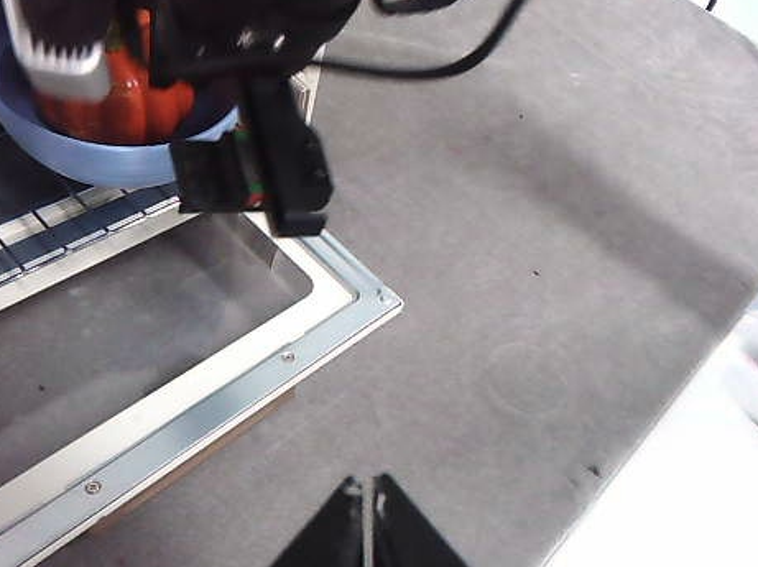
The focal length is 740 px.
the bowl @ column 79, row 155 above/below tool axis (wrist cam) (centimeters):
up 1.7
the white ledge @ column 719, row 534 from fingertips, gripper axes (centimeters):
right 21.4, down 21.2, forward 26.9
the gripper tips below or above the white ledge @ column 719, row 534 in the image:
above
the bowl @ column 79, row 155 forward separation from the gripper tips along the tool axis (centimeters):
27.0
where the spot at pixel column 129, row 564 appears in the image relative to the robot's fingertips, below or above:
below
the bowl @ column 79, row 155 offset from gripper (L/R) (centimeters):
left 14.7
